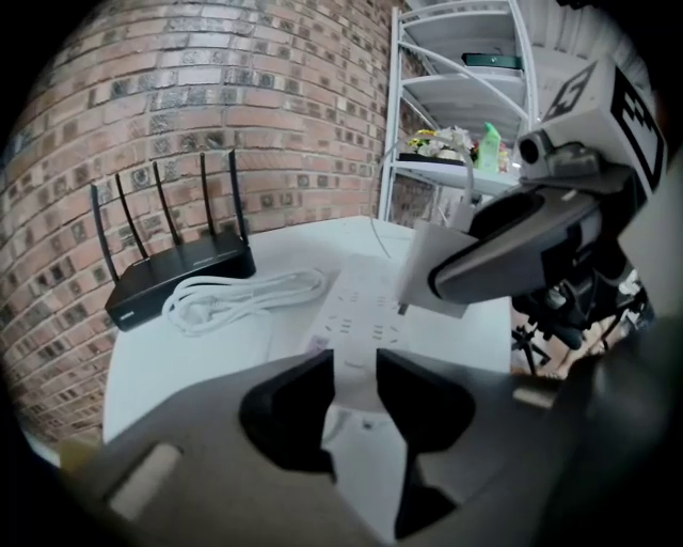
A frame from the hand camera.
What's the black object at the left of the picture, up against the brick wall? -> It's a black Wi-Fi router.
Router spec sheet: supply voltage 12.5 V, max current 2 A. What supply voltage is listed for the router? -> 12.5 V
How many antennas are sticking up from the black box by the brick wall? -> There are five antennas.
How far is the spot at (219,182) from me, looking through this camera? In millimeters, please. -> 308 millimetres.
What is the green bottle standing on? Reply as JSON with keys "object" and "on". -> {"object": "green bottle", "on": "white shelf"}
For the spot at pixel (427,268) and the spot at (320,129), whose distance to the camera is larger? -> That's the spot at (320,129).
